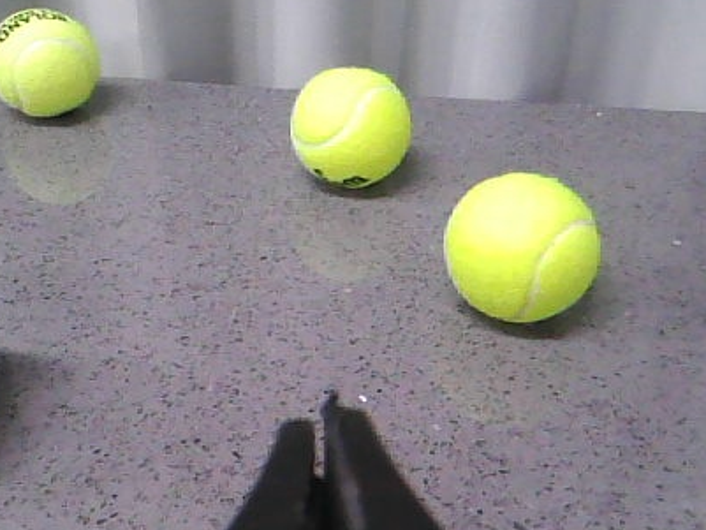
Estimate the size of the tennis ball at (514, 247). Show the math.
Real span ~ 6.5 cm
Endpoints: (444, 247), (599, 247)
Span in pixels = 599 - 444 = 155 px
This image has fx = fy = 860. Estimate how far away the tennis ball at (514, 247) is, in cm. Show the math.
Distance from the camera = focal length * real span / span in pixels = 860 * 6.5 / 155 = 36.1 cm
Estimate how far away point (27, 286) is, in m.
0.41
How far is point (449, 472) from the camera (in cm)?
32.0
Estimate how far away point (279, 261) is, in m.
0.43
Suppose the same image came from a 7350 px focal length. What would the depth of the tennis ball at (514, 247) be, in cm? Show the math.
Distance from the camera = focal length * real span / span in pixels = 7350 * 6.5 / 155 = 308.2 cm
